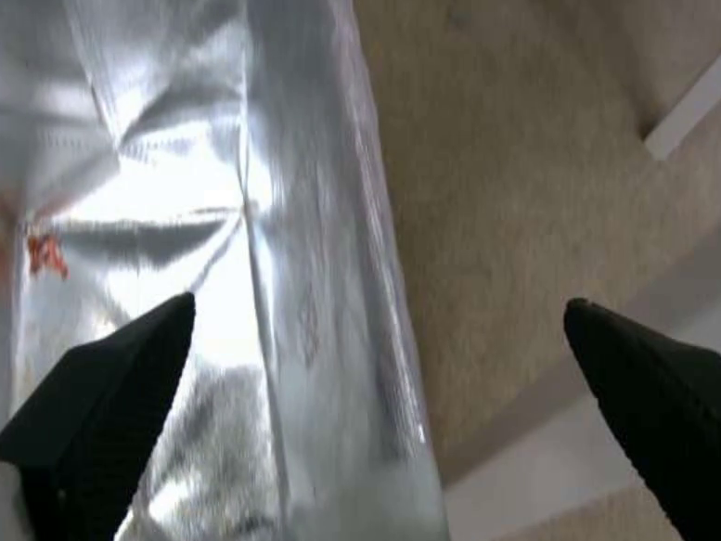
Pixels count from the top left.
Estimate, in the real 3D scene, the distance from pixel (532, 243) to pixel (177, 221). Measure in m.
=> Roughly 0.359 metres.
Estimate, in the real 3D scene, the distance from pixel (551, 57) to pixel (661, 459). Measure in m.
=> Roughly 0.639 metres.
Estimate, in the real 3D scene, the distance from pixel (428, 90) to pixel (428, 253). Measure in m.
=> Roughly 0.175 metres.
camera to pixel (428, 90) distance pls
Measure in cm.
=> Roughly 55.2 centimetres.
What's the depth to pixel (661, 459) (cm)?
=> Roughly 9.1 centimetres.
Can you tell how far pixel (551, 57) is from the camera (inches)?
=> Roughly 25.3 inches.
